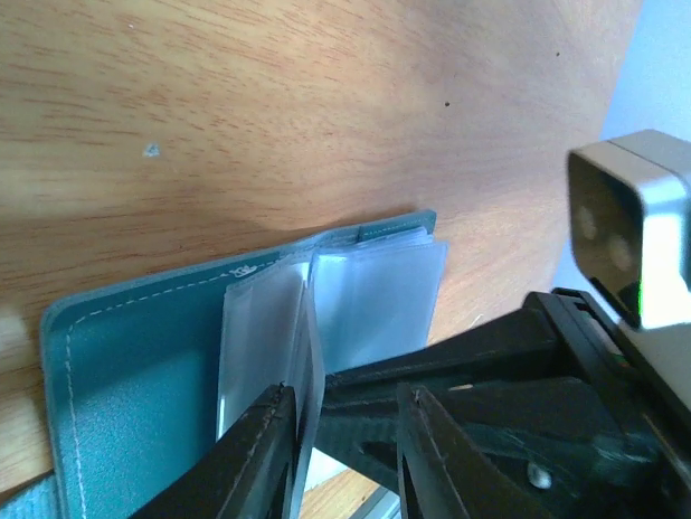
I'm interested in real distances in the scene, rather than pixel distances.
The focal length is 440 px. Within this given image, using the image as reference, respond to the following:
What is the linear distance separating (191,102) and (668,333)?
5.51 inches

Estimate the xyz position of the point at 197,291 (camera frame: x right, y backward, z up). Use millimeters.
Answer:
(-36, -105, -8)

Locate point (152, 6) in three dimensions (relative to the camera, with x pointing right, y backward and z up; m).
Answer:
(-0.035, -0.079, 0.047)

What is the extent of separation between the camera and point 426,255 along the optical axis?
6.91 inches

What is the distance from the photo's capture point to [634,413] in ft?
0.376

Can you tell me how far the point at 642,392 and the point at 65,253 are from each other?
0.149 m

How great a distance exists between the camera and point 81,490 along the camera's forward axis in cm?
9.6

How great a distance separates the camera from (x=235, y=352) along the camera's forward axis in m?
0.117

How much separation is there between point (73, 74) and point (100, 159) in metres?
0.015

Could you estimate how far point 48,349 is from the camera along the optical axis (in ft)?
0.266

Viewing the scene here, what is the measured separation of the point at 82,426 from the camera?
0.091m

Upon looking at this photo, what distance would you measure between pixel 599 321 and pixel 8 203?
0.167m

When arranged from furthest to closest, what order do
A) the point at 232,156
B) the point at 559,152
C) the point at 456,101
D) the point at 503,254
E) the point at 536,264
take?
the point at 536,264
the point at 559,152
the point at 503,254
the point at 456,101
the point at 232,156

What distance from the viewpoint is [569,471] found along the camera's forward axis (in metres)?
0.110

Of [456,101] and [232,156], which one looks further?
[456,101]

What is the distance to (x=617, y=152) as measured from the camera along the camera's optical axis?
11.3cm

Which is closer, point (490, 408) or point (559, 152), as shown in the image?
point (490, 408)

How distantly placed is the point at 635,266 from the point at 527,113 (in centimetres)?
21.1

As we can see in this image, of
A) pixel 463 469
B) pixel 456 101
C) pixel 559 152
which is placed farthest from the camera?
pixel 559 152

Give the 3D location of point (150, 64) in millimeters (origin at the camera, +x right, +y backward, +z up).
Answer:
(-37, -82, 37)

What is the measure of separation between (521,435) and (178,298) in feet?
0.300

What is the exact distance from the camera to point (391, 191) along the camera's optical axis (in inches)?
6.79

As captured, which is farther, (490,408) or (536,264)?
(536,264)
